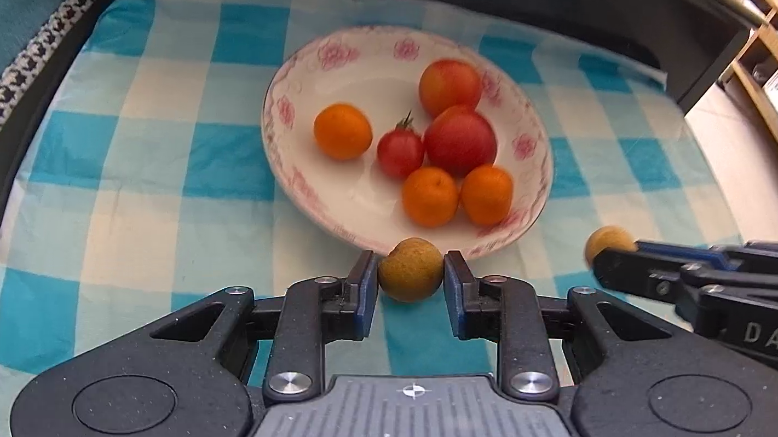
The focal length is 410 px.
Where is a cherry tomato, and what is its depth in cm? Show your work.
Pixel: (399, 152)
Edge pixels: (381, 168), (419, 135)
Span in pixels = sqrt((419 - 381)**2 + (168 - 135)**2) = 50 px
True span ~ 3.0 cm
Distance from the camera = focal length * true span / span in pixels = 410 * 3.0 / 50 = 24.6 cm
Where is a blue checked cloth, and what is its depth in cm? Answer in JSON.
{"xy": [141, 148], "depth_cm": 21.8}
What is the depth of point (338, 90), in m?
0.277
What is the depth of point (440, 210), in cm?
22.6
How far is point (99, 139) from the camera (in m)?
0.208
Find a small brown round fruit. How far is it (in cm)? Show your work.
Pixel: (410, 263)
Edge pixels: (410, 238), (410, 302)
Span in pixels = 302 - 238 = 64 px
True span ~ 2.4 cm
Distance from the camera = focal length * true span / span in pixels = 410 * 2.4 / 64 = 15.4 cm
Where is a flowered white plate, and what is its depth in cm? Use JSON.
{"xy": [289, 148], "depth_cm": 23.0}
